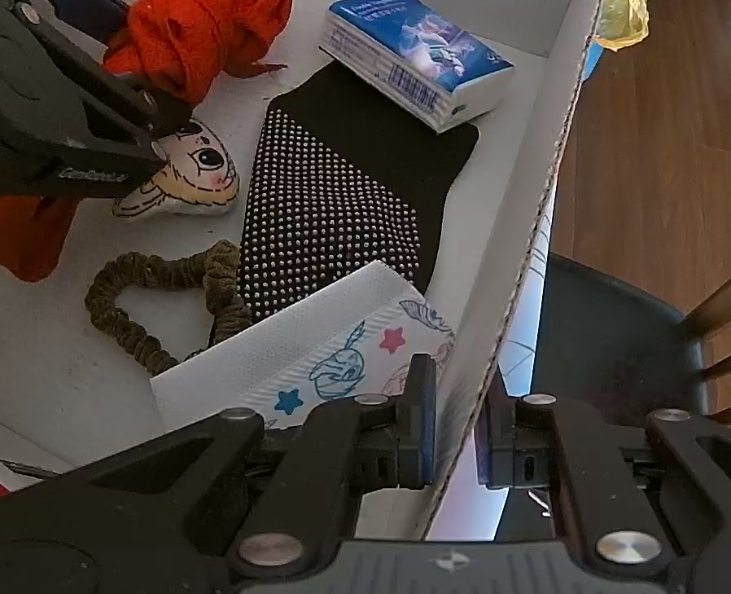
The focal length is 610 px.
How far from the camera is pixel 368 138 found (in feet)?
0.83

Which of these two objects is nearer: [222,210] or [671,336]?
[222,210]

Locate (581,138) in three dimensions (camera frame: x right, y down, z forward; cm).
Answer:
(43.3, -31.6, 114.2)

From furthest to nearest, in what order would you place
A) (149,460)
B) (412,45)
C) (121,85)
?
1. (412,45)
2. (121,85)
3. (149,460)

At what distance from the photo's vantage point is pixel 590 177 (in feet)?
3.63

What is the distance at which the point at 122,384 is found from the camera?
218mm

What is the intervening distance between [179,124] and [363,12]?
0.09m

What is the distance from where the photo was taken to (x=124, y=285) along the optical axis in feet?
0.76

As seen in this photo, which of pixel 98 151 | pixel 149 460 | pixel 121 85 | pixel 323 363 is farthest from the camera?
pixel 323 363

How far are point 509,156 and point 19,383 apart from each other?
0.23 metres

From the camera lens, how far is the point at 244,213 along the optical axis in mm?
244

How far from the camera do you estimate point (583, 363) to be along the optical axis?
60.1cm

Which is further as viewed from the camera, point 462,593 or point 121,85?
point 121,85

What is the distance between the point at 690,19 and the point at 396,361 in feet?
5.19

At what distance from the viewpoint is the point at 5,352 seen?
21.9cm

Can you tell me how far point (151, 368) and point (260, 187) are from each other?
0.269 feet

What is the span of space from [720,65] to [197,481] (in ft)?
5.22

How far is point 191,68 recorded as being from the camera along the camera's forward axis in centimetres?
20.2

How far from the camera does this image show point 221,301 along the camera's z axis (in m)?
0.21

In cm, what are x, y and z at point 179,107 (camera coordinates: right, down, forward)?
(-7.1, -6.8, 21.3)

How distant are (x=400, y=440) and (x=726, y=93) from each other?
148.9 cm

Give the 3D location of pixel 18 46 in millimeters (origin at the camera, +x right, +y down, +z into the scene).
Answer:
(-84, -55, 118)
